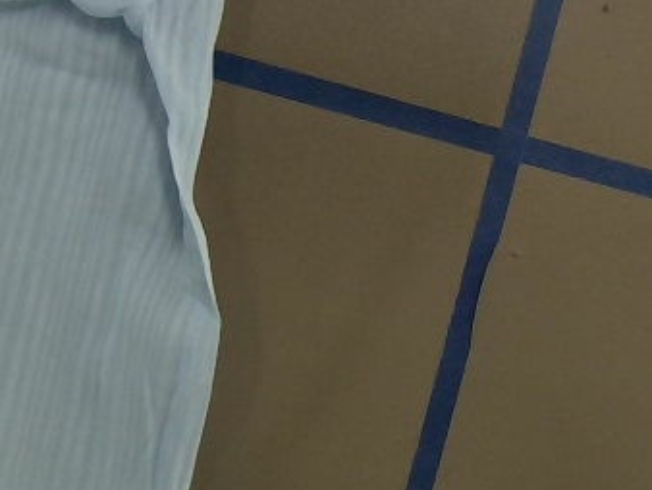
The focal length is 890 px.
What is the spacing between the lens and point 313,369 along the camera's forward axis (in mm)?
317

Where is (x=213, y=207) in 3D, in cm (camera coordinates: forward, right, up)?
(31.5, -3.9, 1.3)

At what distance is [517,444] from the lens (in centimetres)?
32.0

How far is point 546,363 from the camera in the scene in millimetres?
319

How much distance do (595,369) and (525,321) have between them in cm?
3.2

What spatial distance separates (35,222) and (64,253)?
1.4 cm

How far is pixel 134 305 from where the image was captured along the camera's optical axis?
1.019 feet

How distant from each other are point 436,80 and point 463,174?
0.115 ft

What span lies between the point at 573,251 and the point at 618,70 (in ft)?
0.223

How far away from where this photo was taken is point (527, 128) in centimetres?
31.7

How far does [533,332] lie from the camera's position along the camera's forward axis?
1.047 feet

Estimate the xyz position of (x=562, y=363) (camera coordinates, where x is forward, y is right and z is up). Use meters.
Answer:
(0.320, 0.086, -0.043)

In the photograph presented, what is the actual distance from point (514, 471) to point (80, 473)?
15.3 centimetres

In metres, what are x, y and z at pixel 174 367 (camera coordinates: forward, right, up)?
(0.307, -0.051, -0.042)

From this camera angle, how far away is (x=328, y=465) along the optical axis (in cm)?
31.8

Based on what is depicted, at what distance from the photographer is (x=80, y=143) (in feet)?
1.020

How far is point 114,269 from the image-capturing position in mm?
312

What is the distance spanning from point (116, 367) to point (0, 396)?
0.132 feet
